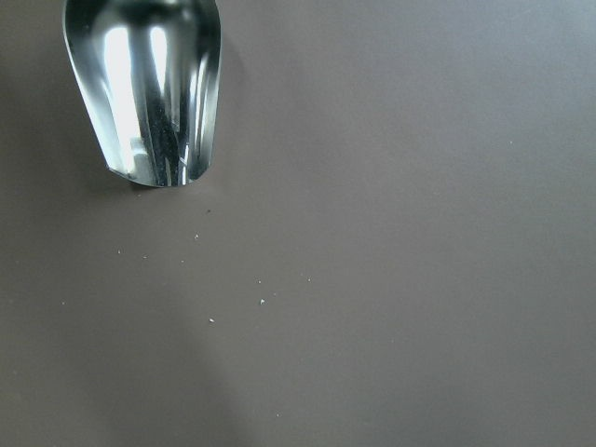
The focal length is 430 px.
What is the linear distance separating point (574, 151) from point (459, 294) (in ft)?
0.46

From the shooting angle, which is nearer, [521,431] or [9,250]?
[9,250]

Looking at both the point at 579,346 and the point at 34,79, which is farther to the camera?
the point at 579,346

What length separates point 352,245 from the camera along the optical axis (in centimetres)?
32.0

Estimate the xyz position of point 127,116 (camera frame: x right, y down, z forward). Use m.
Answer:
(-0.113, -0.069, 0.283)

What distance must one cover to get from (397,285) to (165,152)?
19.2 cm

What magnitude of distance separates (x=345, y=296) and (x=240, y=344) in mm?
85

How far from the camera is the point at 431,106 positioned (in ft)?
1.04

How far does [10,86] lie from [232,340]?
23.9 centimetres

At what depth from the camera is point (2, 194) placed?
11.93 inches

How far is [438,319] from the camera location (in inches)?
12.84

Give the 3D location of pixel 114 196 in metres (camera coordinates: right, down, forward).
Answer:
(-0.132, -0.019, 0.308)

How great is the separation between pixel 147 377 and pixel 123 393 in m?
0.02

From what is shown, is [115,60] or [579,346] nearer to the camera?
[115,60]

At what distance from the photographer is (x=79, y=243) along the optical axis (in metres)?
0.31

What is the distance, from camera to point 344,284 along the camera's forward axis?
1.052 feet

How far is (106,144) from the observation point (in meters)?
0.28

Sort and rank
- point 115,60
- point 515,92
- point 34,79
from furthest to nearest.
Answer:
point 515,92 > point 34,79 > point 115,60

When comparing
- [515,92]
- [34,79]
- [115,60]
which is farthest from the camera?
[515,92]

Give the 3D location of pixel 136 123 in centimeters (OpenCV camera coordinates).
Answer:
(-10.8, -6.5, 28.5)

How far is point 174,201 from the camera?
31.0 cm

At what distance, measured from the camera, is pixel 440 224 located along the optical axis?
0.32 meters

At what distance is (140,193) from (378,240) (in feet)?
0.58
